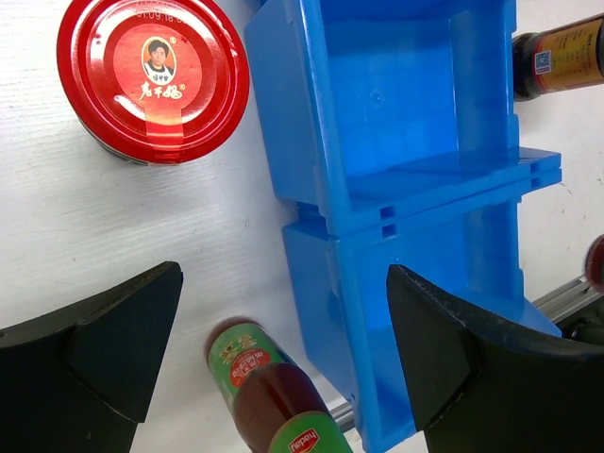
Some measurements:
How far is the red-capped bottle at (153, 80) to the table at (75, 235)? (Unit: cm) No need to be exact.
Somewhere around 16 cm.
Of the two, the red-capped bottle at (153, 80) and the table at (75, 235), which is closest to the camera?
The red-capped bottle is closer.
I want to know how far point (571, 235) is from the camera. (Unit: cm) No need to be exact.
Somewhere near 49 cm.
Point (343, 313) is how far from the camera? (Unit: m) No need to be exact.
Estimated at 0.22 m.
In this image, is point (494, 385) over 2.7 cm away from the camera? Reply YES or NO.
YES
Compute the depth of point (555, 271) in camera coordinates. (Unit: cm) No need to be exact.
Point (555, 271) sits about 49 cm away.
